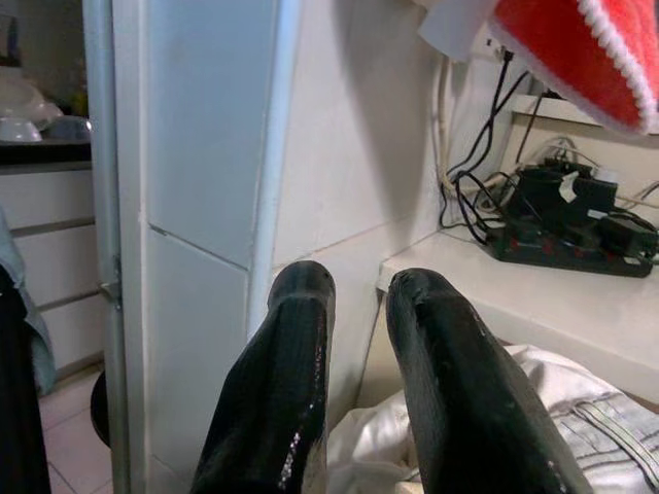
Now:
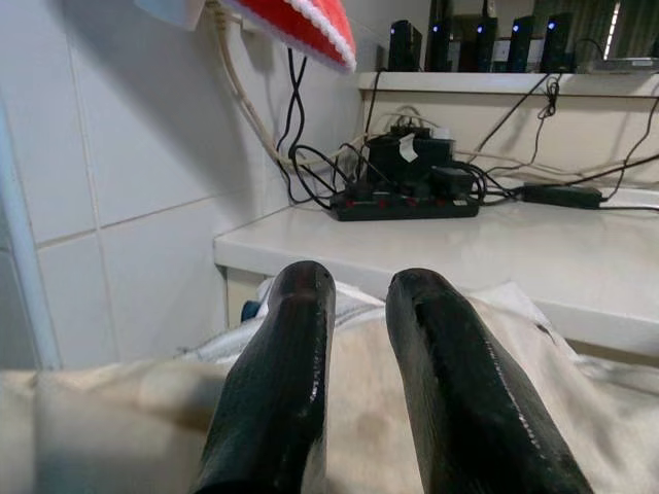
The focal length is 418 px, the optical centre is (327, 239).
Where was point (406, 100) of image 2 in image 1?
[562, 130]
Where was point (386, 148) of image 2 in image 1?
[545, 184]
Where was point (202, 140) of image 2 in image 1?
[399, 165]
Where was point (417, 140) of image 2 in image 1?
[579, 179]
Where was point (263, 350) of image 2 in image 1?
on the gripper
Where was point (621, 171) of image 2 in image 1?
out of view
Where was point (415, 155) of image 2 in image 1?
[574, 196]
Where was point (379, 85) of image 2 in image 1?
[538, 111]
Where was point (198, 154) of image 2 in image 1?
[393, 179]
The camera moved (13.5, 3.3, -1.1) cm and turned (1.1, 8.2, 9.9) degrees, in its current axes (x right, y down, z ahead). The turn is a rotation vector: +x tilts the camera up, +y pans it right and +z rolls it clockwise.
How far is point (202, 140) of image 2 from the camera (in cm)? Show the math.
Match in image 1: (399, 165)
Lens distortion: small
With the camera's turn undone = (399, 165) rotated by (-1.1, -8.2, -9.9) degrees = (326, 168)
Disparity in x = 326 - 202 = 124 px
Pixels from centre = 326 - 327 = -1 px
Depth = (focal length · move right - pixels from centre · move ahead) / disparity = (418 · 13.5 - (-1) · (-1.1)) / 124 = (5643 - 1.1) / 124 = 5641.9 / 124 = 45.5 cm
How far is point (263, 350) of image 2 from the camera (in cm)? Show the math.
Match in image 1: it moves with the camera, so can't triangulate
Depth by eye ≈ 6.7 cm
